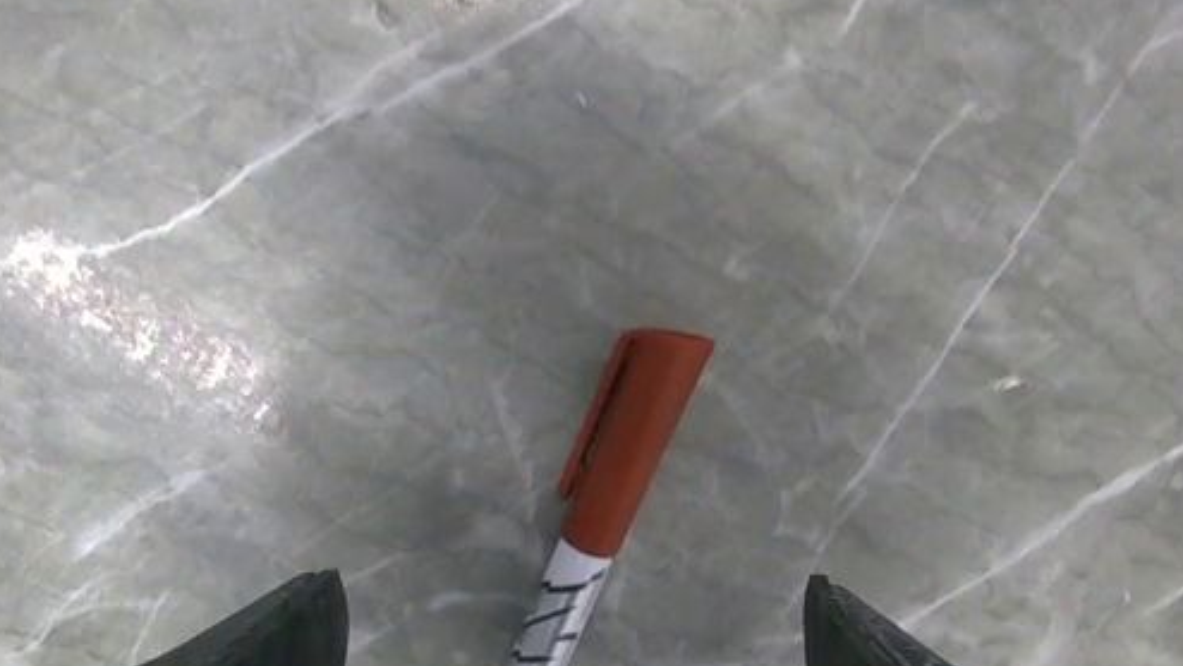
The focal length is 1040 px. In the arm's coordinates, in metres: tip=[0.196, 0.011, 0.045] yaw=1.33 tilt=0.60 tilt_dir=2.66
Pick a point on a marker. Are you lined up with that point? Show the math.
Marker: at (657, 362)
Going straight down, the gripper lands at: (547, 509)
Gap right in the picture ≈ 0.017 m
Gap up in the picture ≈ 0.028 m
Picture right, in the arm's axes = (cos(yaw), sin(yaw)) = (cos(1.33), sin(1.33)) = (0.238, 0.971)
Picture up, in the arm's axes = (-sin(yaw), cos(yaw)) = (-0.971, 0.238)
Move = gap right × picture right + gap up × picture up = 0.017 × (0.238, 0.971) + 0.028 × (-0.971, 0.238) = (-0.023, 0.023) m
Goal = tip + move = (0.196, 0.011) + (-0.023, 0.023) = (0.173, 0.034) m
Length of the move = √((-0.023)² + 0.023²) = 0.033 m
Lined up (within 0.02 m)? 0.033 ≥ 0.02, so no
